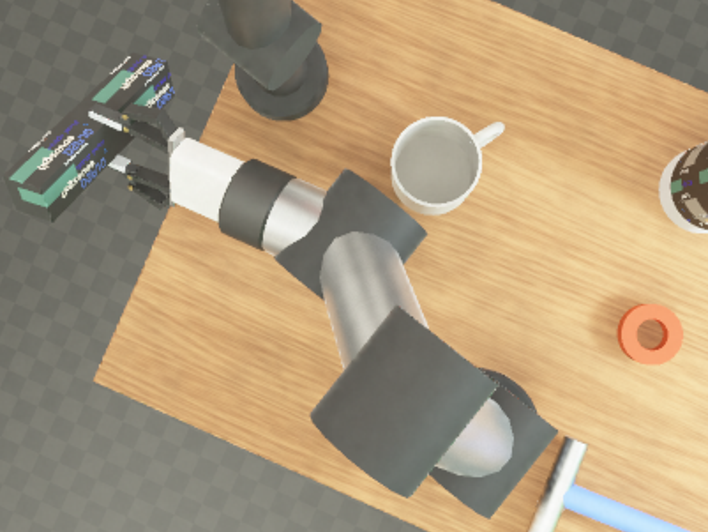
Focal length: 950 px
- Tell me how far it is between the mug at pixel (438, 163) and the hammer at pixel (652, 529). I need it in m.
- about 0.424 m
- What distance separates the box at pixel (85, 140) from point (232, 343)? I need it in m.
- about 0.261 m
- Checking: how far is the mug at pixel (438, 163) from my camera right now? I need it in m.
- about 0.985 m
